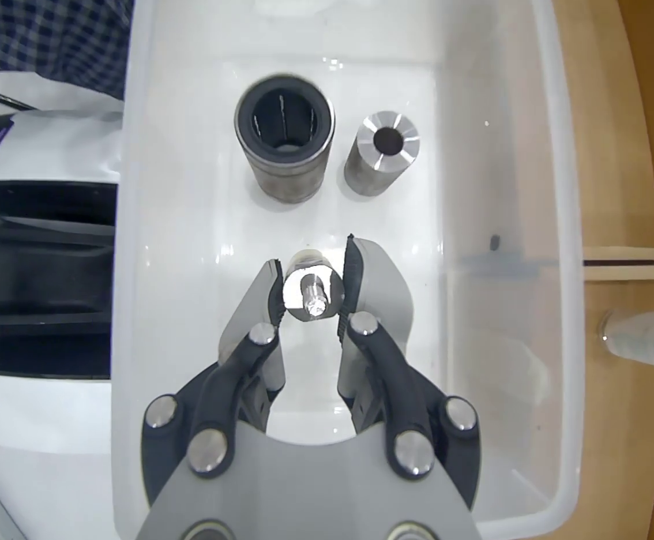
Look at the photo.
farther one between the point at x=248, y=122 and the dark linear bearing = dark linear bearing
depth of the bin near x=557, y=255 (inches) = 4.7
